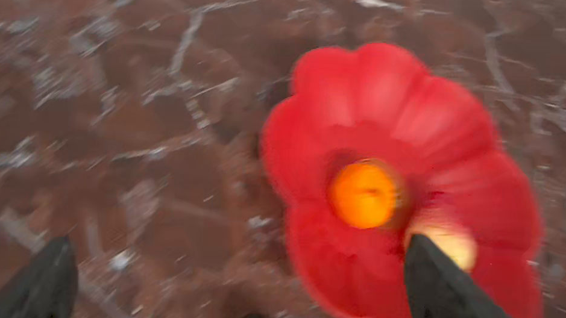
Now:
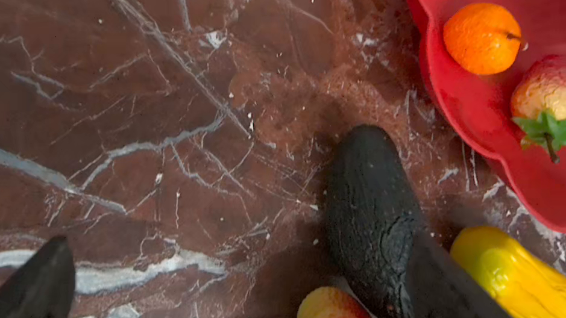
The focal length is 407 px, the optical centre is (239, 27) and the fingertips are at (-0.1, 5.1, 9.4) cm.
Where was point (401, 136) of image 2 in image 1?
[303, 307]
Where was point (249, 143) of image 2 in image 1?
out of view
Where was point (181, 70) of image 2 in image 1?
[91, 298]
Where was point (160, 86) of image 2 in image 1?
out of view
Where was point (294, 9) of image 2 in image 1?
[191, 211]
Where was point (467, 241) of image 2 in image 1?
out of view
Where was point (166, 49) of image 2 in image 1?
[77, 282]
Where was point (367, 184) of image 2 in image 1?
out of view
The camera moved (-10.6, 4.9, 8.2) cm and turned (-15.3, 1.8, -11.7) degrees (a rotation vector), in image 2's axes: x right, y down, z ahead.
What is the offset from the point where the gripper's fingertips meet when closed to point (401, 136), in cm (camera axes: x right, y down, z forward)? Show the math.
In image 1: (303, 307)
Lens distortion: small
With the camera's turn undone = (303, 307) rotated by (15.3, -1.8, 11.7) degrees = (242, 174)
Disparity in x = 242 - 401 = -159 px
Pixels from centre = 242 - 239 = 3 px
Depth = (focal length · move right - pixels from centre · move ahead) / disparity = (407 · (-10.6) - 3 · 8.2) / (-159) = (-4314.2 - 24.6) / (-159) = -4338.8 / (-159) = 27.3 cm
Right of the camera ≈ 10.8 cm
Down from the camera ≈ 6.8 cm
Offset = (right, down, depth) - fingertips = (10.8, 6.8, 27.3) - (-0.1, 5.1, 9.4) = (10.9, 1.7, 17.9) cm
Between the fingers? no
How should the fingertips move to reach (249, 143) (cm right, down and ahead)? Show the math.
In image 1: out of view, so can't triangulate
Depth ≈ 23.6 cm
Right of the camera ≈ 0.6 cm
Down from the camera ≈ 6.3 cm
Offset = (right, down, depth) - fingertips = (0.6, 6.3, 23.6) - (-0.1, 5.1, 9.4) = (0.7, 1.2, 14.2) cm
Between the fingers? no
